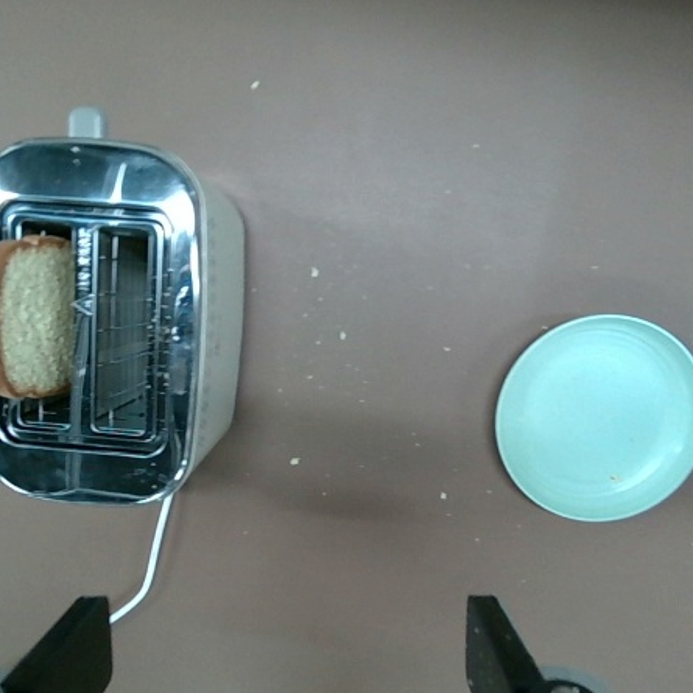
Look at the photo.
What offset, measured in the gripper's frame, separates the fingertips from the toaster? Answer in cm. Answer in JSON. Positive means right and down and forward. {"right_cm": -7.2, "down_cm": -10.9, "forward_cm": 25.5}
